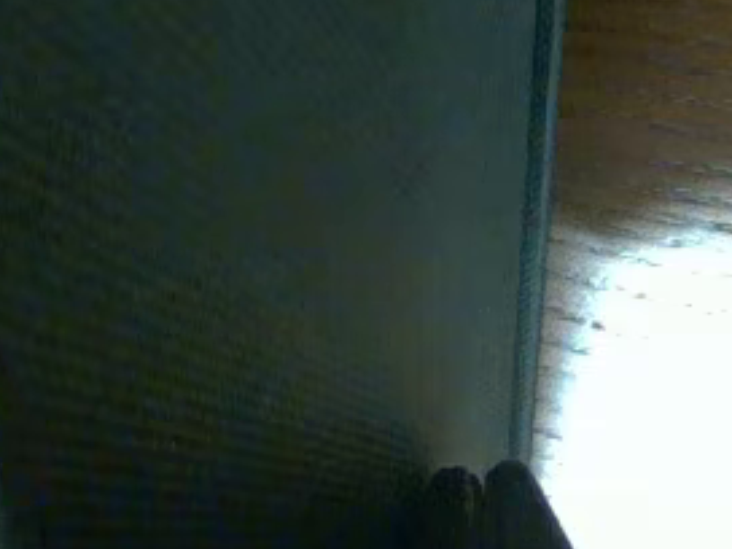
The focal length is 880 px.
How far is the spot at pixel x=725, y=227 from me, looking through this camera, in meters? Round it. 0.10 m
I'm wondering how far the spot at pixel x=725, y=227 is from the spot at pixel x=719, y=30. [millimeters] 24 mm
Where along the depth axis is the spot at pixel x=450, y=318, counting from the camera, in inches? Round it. 4 in
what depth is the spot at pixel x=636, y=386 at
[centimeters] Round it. 12 cm
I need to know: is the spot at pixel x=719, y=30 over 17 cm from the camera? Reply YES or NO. NO
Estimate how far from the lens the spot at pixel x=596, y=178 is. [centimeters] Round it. 11 cm
